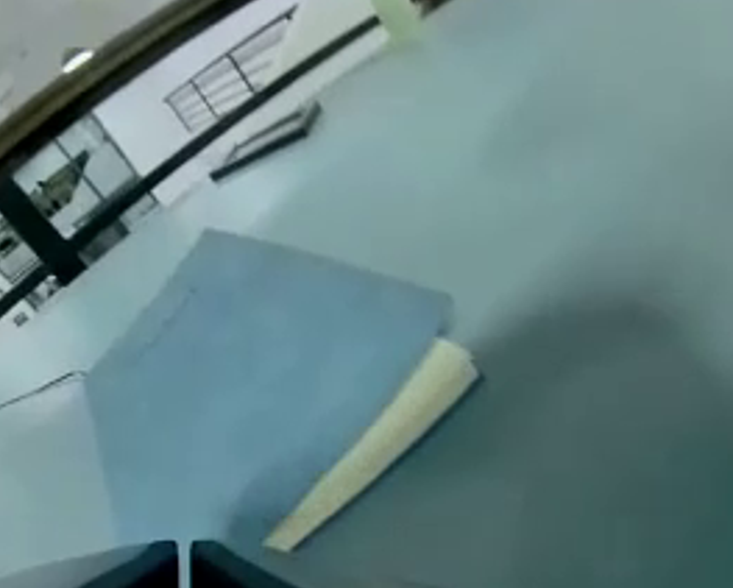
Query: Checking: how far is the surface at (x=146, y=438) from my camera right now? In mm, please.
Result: 178 millimetres
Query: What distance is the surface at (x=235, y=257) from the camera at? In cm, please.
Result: 30.6 centimetres
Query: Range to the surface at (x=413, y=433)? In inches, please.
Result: 5.6 inches
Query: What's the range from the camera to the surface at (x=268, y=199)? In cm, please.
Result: 38.5 centimetres
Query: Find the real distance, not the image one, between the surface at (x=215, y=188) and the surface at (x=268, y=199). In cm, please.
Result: 16.9 centimetres
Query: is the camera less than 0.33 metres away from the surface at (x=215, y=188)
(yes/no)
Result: no
